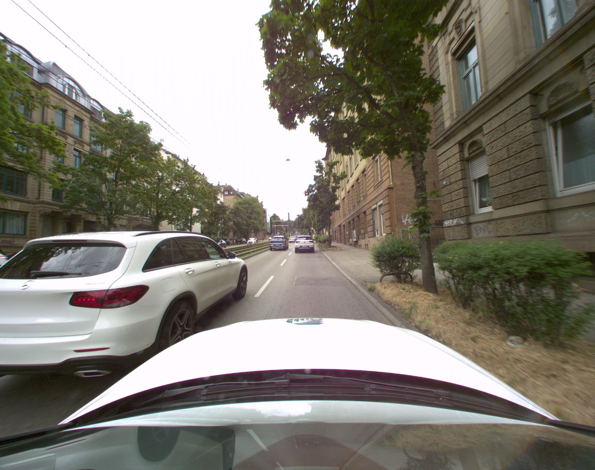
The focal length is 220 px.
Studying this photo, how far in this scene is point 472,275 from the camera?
8.71 ft

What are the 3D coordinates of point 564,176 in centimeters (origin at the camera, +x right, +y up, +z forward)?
(567, 122, 480)

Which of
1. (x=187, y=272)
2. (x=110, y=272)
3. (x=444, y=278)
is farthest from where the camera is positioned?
(x=444, y=278)

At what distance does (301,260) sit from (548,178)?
1074 cm

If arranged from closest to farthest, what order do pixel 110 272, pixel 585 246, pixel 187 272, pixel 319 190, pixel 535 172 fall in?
pixel 110 272 < pixel 187 272 < pixel 585 246 < pixel 535 172 < pixel 319 190

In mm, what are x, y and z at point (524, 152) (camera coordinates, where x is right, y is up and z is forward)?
(5231, 1870, 5228)

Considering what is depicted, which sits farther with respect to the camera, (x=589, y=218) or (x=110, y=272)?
(x=589, y=218)

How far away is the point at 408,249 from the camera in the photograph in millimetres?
4761

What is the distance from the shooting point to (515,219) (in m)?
5.52

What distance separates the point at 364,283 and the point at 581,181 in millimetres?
4888

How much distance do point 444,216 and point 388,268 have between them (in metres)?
3.94

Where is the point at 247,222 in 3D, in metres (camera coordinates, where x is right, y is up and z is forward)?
(-15.23, 3.19, 62.50)

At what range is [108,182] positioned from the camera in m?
21.0

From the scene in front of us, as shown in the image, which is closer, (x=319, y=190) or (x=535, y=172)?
(x=535, y=172)

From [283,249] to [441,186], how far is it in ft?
60.6

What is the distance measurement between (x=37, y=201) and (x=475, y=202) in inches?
1227

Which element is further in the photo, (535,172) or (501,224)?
(501,224)

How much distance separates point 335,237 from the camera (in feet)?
123

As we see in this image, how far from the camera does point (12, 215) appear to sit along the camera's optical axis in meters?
18.2

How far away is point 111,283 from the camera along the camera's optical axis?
6.54 feet

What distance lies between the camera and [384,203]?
1389cm

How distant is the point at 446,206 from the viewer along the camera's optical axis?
26.7ft

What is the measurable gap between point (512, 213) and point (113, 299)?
7.89 metres
